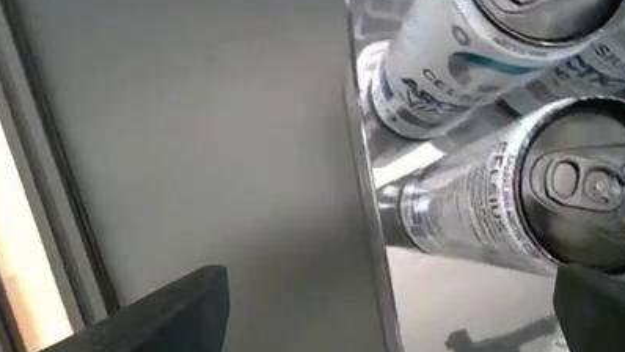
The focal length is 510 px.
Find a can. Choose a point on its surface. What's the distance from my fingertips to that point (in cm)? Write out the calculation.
Where the fingertips would meet: pixel (395, 291), depth ≈ 11.0 cm
Can: pixel (561, 192), depth ≈ 15.2 cm
Forward = object depth - fingertip depth = 15.2 - 11.0 = 4.2 cm
Right of the fingertips ≈ 5.4 cm
Down from the fingertips ≈ -2.2 cm
Distance = sqrt(forward^2 + right^2 + down^2) = sqrt(4.2^2 + 5.4^2 + (-2.2)^2) = 7.2 cm
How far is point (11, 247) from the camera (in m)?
0.269
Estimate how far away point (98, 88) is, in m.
0.293
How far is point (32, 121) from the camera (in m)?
0.273
